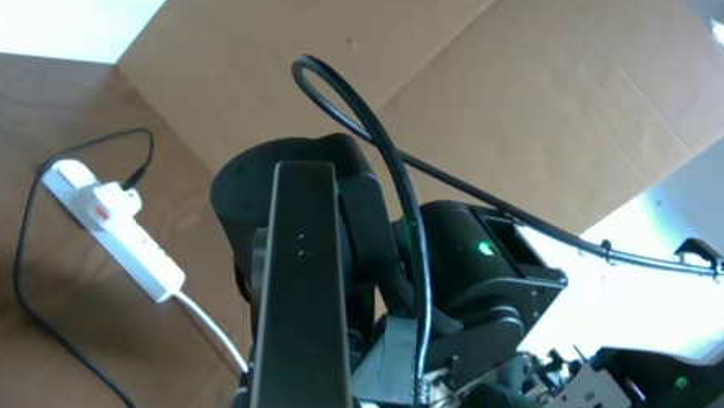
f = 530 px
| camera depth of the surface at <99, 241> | 60.5 cm |
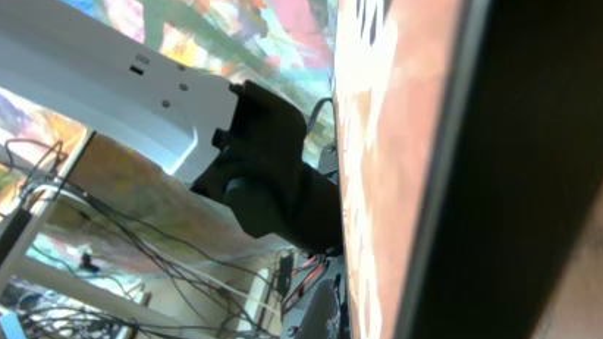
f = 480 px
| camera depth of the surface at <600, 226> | 28.0 cm |
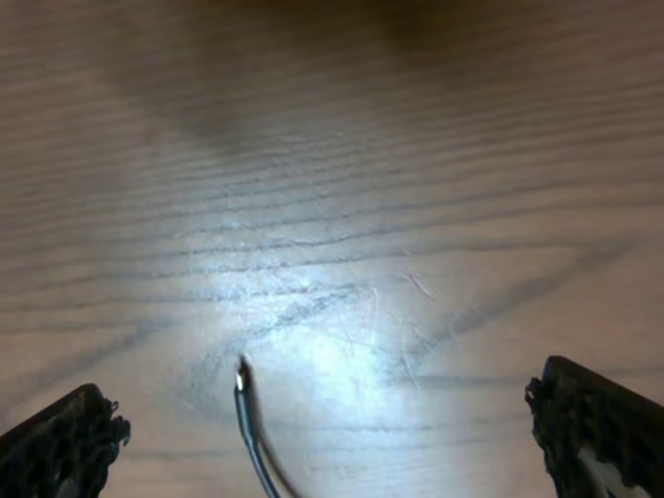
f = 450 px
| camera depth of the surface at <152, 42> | 14.7 cm |
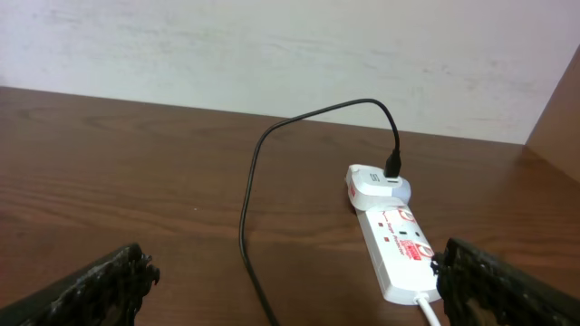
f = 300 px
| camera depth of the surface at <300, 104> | 60.5 cm |
